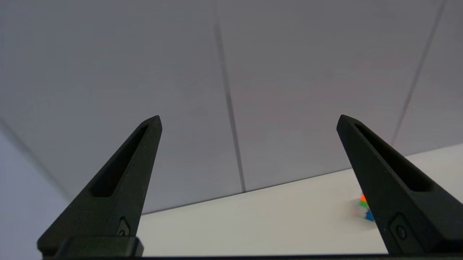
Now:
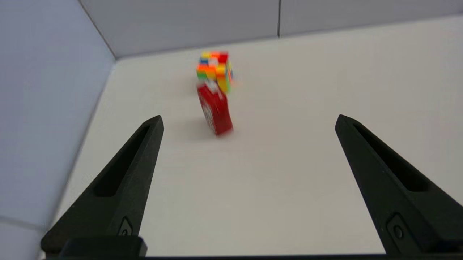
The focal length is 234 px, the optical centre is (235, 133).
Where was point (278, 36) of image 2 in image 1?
[244, 192]
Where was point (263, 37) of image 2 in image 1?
[231, 195]
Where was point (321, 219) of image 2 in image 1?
out of view
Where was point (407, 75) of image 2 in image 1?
[358, 232]
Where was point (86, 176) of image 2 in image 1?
out of view
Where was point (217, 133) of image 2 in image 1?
out of view
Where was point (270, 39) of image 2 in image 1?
[237, 198]
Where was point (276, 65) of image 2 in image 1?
[244, 230]
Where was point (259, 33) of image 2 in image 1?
[226, 194]
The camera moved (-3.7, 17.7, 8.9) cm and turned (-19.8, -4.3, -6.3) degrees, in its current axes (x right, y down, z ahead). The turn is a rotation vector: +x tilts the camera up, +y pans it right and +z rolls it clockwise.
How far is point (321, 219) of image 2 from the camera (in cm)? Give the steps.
In image 1: out of view, so can't triangulate
Estimated depth ≈ 31.3 cm
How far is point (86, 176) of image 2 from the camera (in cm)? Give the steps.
In image 1: out of view, so can't triangulate
Estimated depth ≈ 39.2 cm
